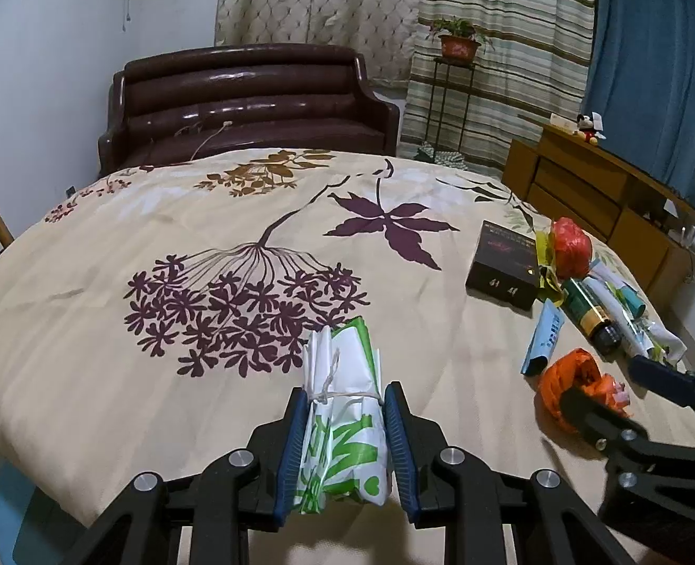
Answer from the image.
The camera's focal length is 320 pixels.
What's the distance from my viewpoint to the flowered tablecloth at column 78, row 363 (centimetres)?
Approximately 14.0cm.
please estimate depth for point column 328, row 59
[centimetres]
Point column 328, row 59 sits about 207.8cm away.
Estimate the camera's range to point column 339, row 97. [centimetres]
It's about 221.0cm away.
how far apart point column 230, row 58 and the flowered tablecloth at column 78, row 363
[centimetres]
Somewhere around 243.8cm.
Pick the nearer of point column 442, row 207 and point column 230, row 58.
point column 442, row 207
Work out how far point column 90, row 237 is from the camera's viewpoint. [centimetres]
Approximately 25.0cm.
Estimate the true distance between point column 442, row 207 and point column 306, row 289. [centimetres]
My estimate is 20.6cm.
